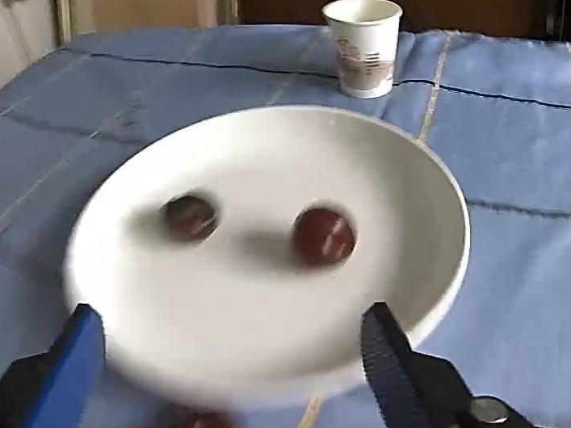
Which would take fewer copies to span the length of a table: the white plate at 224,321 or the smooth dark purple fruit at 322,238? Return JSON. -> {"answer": "the white plate"}
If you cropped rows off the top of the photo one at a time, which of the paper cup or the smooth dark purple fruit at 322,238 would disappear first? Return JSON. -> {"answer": "the paper cup"}
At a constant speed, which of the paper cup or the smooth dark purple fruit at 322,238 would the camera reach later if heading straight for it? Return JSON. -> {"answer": "the paper cup"}
